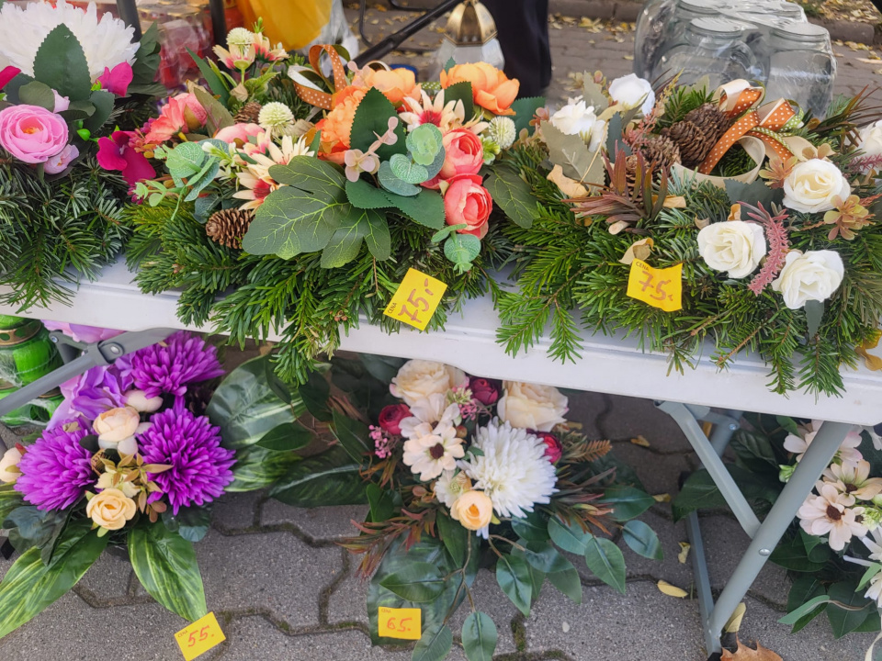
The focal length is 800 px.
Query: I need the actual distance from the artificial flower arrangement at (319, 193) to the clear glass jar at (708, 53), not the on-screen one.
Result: 71.8 centimetres.
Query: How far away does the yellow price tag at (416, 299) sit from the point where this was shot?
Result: 79.4 centimetres.
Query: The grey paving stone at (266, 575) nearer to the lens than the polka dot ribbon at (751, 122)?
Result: Nope.
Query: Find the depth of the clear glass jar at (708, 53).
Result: 118.4 centimetres.
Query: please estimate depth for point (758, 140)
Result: 81.0 centimetres.
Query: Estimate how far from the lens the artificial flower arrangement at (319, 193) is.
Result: 76.9 centimetres.
